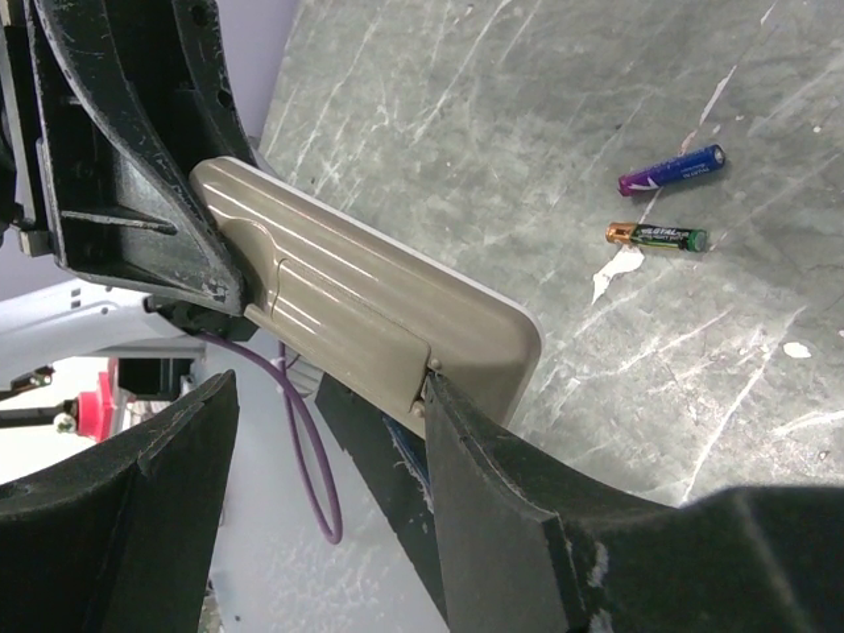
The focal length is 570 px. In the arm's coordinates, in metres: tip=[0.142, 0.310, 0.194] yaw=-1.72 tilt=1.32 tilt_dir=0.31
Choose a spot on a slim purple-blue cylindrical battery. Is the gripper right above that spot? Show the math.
Slim purple-blue cylindrical battery: at (698, 164)
Where the gripper would land: (714, 396)
Error right in the image ≈ 0.011 m, ignoring height (the point only appears left of the landing spot because of the viewpoint)
Error up in the image ≈ 0.096 m
Image right, in the arm's axes = (cos(yaw), sin(yaw)) = (cos(-1.72), sin(-1.72)) = (-0.149, -0.989)
Image up, in the arm's axes = (-sin(yaw), cos(yaw)) = (0.989, -0.149)
Move = error right × image right + error up × image up = 0.011 × (-0.149, -0.989) + 0.096 × (0.989, -0.149) = (0.093, -0.025) m
New position = tip + move = (0.142, 0.310) + (0.093, -0.025) = (0.235, 0.285) m
Length of the move = √(0.093² + (-0.025)²) = 0.096 m
Lined up (within 0.02 m)? 0.096 ≥ 0.02, so no
